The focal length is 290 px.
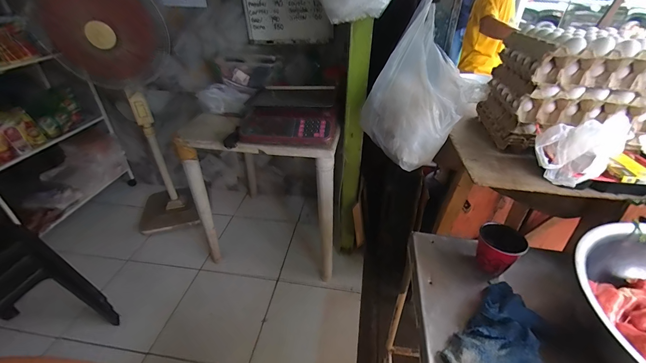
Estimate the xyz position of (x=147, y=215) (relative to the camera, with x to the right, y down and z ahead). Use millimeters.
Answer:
(-1000, 192, 1657)

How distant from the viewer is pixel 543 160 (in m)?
0.572

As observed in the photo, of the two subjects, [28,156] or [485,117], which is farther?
[28,156]

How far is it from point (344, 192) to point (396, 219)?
0.268m

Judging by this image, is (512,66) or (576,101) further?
(512,66)

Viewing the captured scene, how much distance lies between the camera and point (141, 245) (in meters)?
1.535

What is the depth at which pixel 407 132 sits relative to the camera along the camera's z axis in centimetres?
81.0

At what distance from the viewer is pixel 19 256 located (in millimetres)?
864

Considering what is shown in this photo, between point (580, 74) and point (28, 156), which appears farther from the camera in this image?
point (28, 156)

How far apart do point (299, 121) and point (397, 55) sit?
35.7 cm

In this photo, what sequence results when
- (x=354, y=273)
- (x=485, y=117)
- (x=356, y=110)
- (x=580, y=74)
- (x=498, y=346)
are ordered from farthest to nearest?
(x=354, y=273)
(x=356, y=110)
(x=485, y=117)
(x=580, y=74)
(x=498, y=346)

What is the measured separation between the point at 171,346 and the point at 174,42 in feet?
4.510

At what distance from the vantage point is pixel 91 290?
3.706 ft

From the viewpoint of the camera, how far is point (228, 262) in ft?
4.656

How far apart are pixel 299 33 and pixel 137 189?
1449 millimetres

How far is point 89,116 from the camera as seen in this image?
1593 millimetres

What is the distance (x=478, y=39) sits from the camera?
1588 mm

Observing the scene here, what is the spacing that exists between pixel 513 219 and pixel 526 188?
666 millimetres

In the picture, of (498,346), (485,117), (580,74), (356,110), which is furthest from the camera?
(356,110)

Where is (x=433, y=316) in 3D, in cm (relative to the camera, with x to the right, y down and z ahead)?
(20.2, 24.7, 53.0)

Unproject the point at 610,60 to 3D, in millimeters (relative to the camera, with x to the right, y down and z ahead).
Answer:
(587, -248, 593)

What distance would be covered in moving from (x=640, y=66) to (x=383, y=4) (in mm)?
562

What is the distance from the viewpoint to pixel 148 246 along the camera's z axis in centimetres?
154.7
